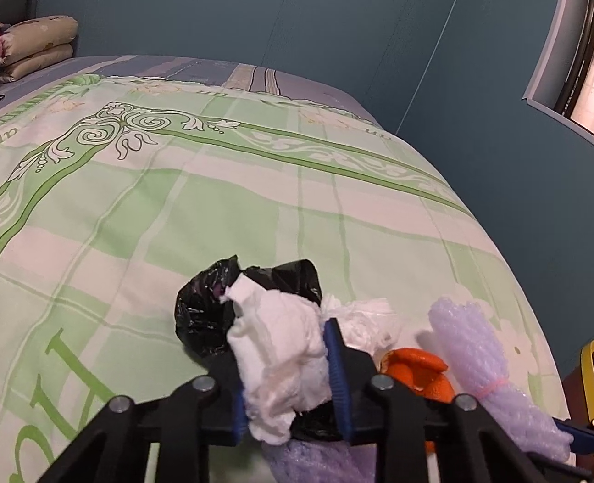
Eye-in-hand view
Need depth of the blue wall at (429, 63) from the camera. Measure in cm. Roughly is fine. Approximately 125 cm.
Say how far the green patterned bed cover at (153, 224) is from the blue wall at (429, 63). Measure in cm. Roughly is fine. Approximately 170 cm.
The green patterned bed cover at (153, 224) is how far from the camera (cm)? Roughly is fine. Approximately 21 cm.
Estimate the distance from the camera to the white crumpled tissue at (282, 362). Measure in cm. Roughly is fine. Approximately 8 cm.
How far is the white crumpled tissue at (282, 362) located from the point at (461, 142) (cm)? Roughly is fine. Approximately 123 cm.
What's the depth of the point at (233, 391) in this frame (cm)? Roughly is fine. Approximately 7 cm.
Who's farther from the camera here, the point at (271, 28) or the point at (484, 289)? The point at (271, 28).
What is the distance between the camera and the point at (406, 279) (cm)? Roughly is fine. Approximately 25 cm.
